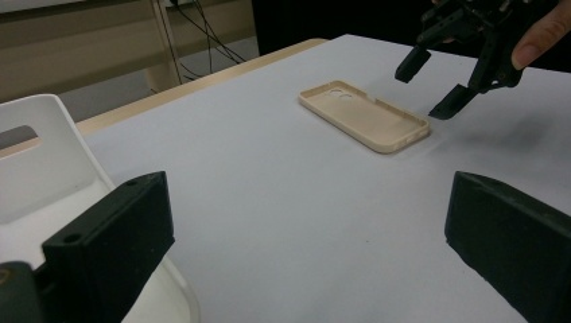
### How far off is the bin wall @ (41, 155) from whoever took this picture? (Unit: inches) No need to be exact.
11 in

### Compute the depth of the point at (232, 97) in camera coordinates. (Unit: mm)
445 mm

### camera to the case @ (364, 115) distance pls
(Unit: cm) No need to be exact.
38 cm

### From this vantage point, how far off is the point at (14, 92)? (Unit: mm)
1336 mm

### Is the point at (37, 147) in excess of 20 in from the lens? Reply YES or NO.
NO

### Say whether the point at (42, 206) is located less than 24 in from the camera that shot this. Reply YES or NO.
YES

